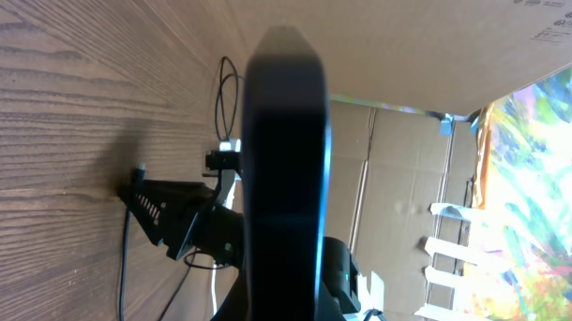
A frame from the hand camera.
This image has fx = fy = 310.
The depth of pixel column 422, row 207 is 117.0 centimetres.
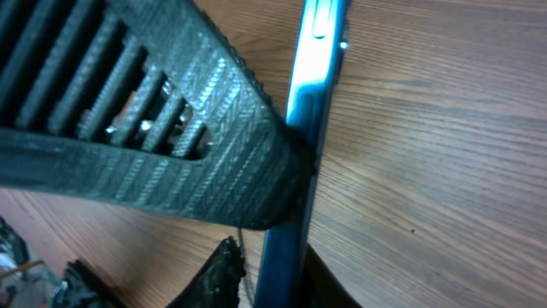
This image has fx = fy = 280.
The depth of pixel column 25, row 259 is 203.0 centimetres.
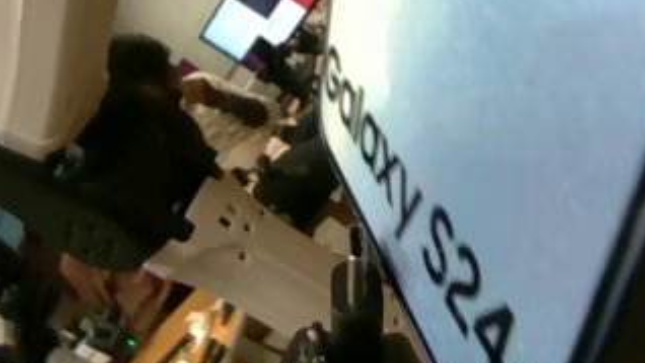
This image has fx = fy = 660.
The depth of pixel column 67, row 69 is 32.4 centimetres.
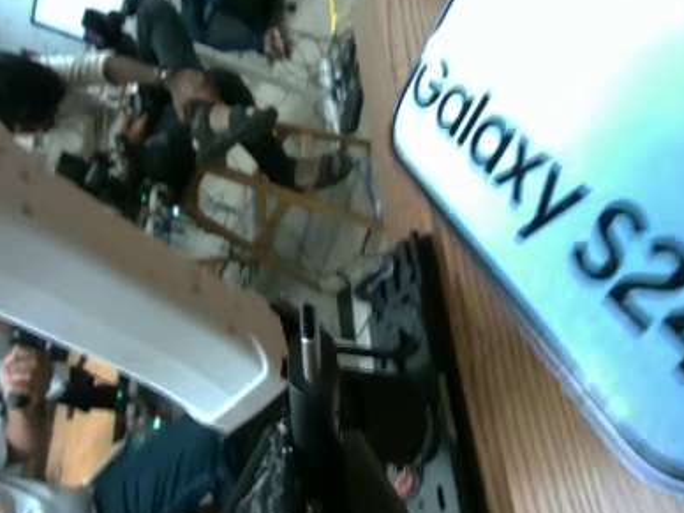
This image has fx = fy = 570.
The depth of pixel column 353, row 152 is 232.5 centimetres.
